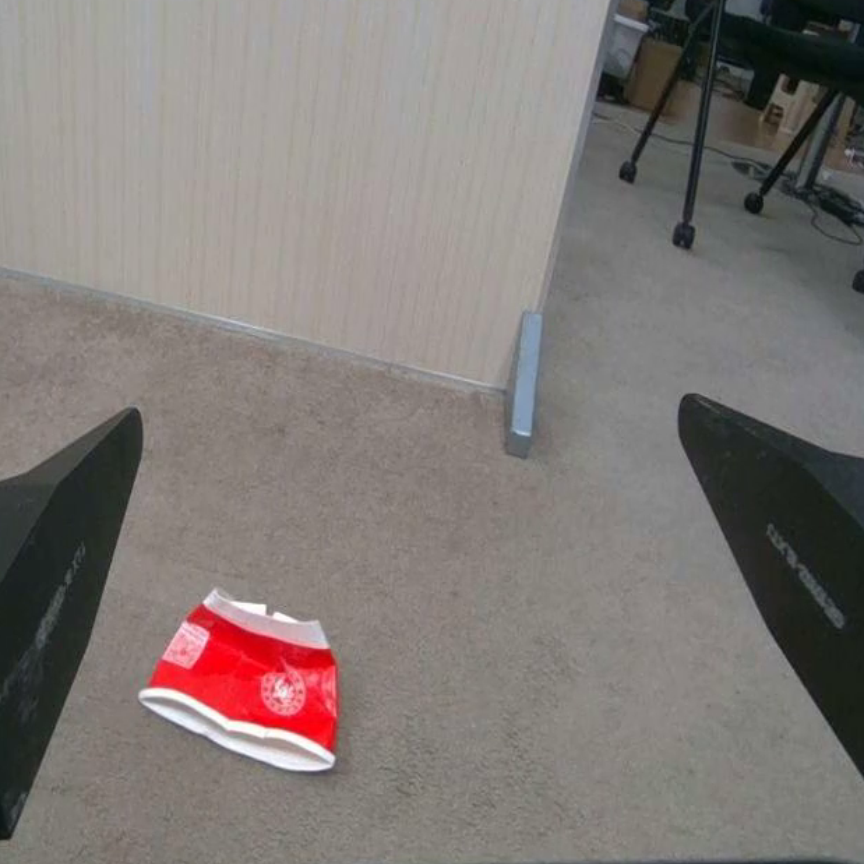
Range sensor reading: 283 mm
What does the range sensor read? 283 mm
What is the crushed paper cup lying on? The crushed paper cup is lying on the carpeted floor.
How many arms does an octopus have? An octopus has eight arms.
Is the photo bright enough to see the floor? Yes, the lighting is even and the floor is clearly visible.
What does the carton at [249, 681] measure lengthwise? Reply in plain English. Lengthwise, the carton at [249, 681] comes in at around 156 millimetres.
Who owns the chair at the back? I can't tell from the photo who owns it.
